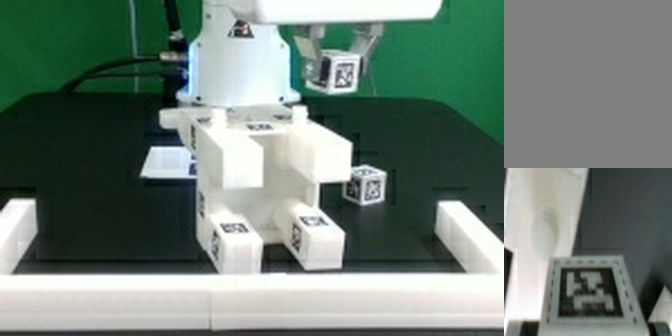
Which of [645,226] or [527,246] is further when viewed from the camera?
[645,226]

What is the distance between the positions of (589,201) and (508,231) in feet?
0.372

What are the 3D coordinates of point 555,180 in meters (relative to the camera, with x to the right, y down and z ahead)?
(-0.017, -0.021, 0.109)

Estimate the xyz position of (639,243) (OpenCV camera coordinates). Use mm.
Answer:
(53, -5, 225)

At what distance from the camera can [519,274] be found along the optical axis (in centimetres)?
11.7

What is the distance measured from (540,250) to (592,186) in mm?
120

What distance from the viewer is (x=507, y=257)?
0.223 metres

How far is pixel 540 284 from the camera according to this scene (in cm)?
11.8

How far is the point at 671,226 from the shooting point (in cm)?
22.3

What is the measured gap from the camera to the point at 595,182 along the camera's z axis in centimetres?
21.0

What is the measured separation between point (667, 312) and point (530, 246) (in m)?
0.154

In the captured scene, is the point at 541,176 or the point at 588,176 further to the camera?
the point at 588,176

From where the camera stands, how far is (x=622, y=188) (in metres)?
0.213

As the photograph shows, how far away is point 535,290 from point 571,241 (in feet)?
0.086

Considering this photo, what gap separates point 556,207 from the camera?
11.1 centimetres

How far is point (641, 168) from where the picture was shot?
21.0 centimetres

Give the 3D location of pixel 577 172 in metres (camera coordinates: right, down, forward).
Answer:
(-0.005, -0.023, 0.108)

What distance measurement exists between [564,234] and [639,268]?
136 mm

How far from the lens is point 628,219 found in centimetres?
21.9

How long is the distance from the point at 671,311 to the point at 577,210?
5.46 inches

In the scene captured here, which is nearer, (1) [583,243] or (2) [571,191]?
(2) [571,191]
